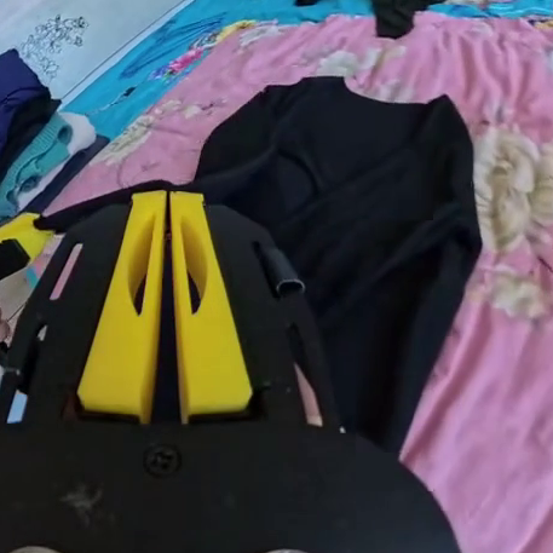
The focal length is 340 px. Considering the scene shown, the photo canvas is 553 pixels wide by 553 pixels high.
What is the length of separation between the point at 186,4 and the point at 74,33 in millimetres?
532

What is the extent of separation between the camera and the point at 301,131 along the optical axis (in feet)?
1.60

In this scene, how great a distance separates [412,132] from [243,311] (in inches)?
17.61

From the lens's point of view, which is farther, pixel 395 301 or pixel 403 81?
pixel 403 81

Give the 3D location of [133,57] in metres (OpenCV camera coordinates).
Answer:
(-0.488, -0.795, 0.986)

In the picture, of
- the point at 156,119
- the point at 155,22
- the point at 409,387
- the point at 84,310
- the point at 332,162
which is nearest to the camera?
the point at 84,310

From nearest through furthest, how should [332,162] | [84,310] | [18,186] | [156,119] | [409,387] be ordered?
[84,310] < [409,387] < [332,162] < [18,186] < [156,119]

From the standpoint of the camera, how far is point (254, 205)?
443 mm

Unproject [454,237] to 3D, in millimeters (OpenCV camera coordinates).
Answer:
(184, -30, 339)

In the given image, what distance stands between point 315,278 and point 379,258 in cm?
6.9

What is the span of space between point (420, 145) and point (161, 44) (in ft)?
3.50

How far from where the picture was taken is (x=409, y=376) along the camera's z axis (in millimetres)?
300

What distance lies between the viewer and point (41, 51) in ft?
2.58

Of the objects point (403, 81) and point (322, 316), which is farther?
point (403, 81)

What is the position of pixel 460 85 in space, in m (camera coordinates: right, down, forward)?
(0.296, -0.253, 0.437)

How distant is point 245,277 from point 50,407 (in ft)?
0.18

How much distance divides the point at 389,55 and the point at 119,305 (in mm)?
636

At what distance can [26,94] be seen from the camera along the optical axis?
486mm

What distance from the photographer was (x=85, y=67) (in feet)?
3.03

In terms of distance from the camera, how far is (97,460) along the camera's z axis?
0.152 ft

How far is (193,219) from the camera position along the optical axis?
0.331 feet

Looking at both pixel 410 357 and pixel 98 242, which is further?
pixel 410 357

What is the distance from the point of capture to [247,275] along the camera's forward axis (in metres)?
0.09
